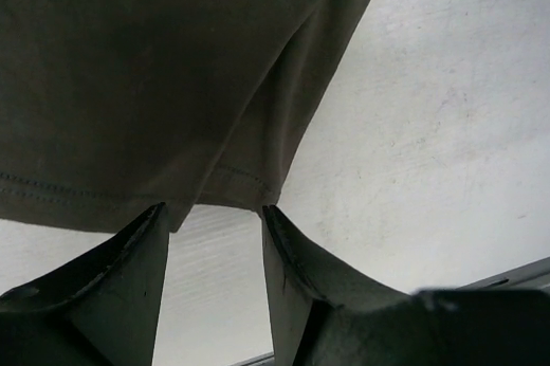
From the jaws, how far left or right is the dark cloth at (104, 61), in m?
left: 0.043 m
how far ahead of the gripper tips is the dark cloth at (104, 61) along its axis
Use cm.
4.7 cm
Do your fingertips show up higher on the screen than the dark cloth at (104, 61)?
no
